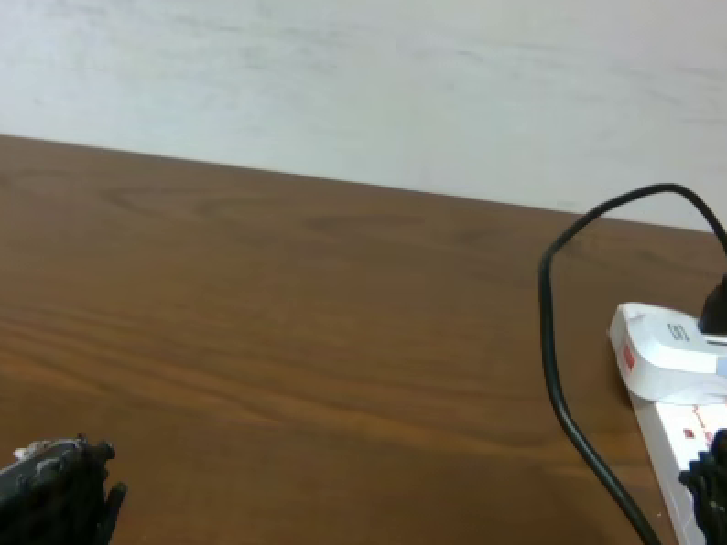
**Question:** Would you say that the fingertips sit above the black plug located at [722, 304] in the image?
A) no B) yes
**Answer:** A) no

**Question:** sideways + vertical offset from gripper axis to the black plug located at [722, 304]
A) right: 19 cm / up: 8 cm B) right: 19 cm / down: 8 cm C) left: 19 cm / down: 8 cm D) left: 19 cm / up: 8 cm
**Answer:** B) right: 19 cm / down: 8 cm

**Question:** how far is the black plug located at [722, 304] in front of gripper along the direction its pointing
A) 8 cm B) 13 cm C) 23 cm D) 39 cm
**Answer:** C) 23 cm

